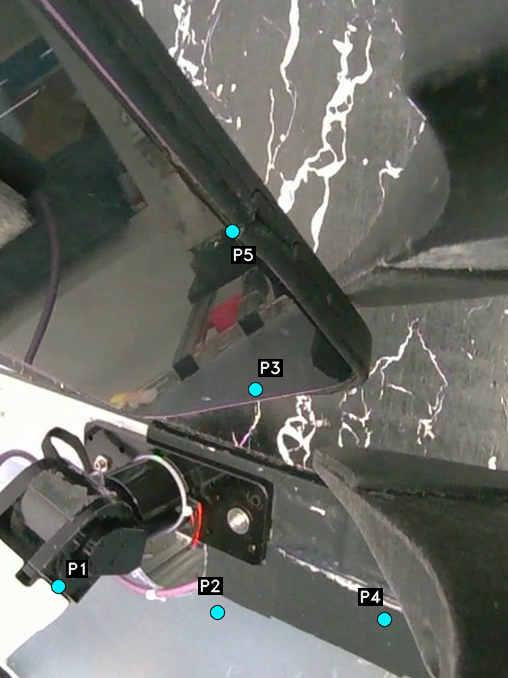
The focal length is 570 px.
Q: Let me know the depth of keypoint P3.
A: The depth is 5.5 inches.
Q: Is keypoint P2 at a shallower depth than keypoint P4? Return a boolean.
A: false
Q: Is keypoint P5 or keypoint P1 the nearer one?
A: Keypoint P5 is closer.
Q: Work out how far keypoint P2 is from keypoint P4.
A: Just about 6.0 inches.
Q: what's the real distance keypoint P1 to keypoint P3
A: I'd say 11.1 inches.
